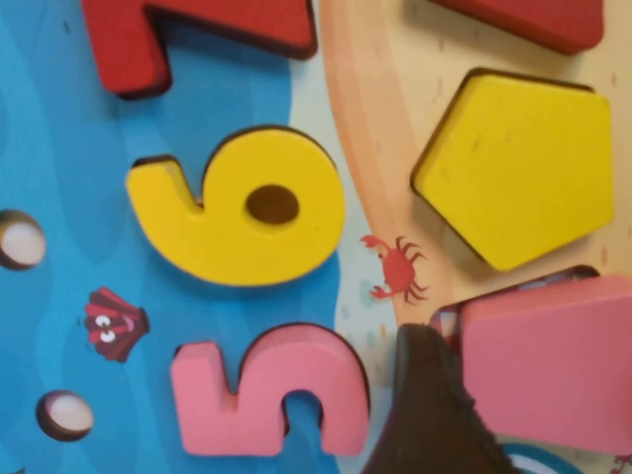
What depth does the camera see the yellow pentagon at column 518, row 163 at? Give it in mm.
~107 millimeters
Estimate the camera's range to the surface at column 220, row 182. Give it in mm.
~107 millimeters
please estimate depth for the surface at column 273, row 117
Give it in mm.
~112 millimeters
